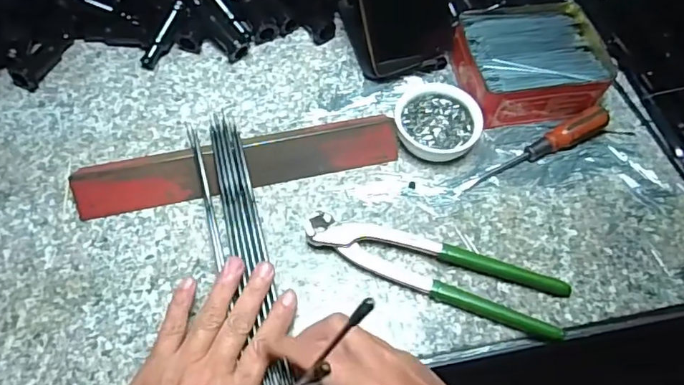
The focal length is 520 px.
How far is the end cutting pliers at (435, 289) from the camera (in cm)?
38.9
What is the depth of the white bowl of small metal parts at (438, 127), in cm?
44.7
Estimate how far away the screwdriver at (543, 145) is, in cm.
44.2
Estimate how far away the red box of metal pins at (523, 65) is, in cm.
47.4
